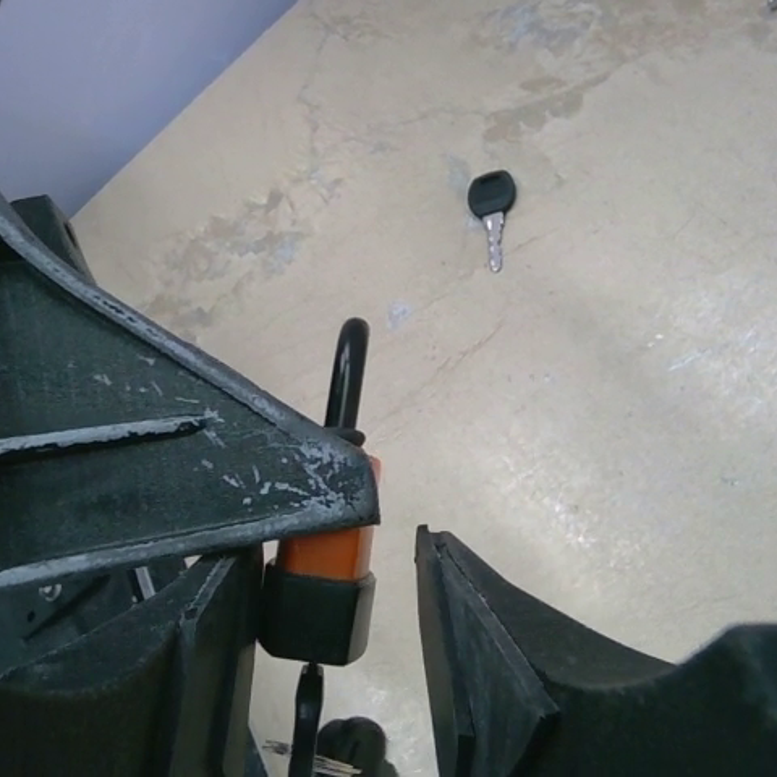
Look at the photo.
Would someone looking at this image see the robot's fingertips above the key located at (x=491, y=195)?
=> No.
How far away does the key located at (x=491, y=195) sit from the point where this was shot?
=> 38.9 cm.
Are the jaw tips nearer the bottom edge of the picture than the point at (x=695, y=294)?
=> Yes.
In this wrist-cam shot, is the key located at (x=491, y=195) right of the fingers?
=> Yes.
